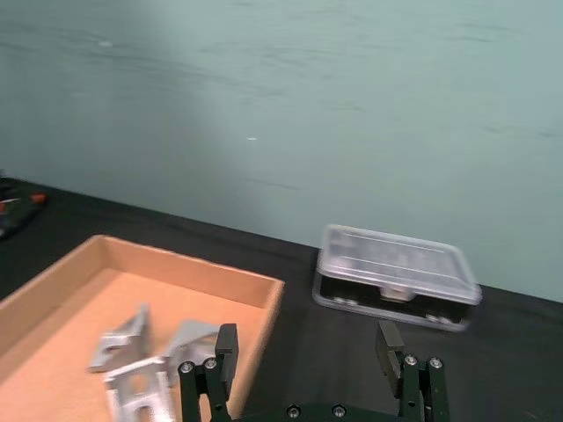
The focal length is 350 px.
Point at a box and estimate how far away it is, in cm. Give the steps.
Location: (380, 274)
Endpoints: (318, 262), (480, 293)
Size in the image = sqrt((480 - 318)^2 + (293 - 262)^2) = 165 px
Actual size ≈ 16.1 cm
Depth = focal length * actual size / size in the image = 350 * 16.1 / 165 = 34.2 cm
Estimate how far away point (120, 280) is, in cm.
36.0
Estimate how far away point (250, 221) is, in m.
0.79
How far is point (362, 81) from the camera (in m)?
0.59
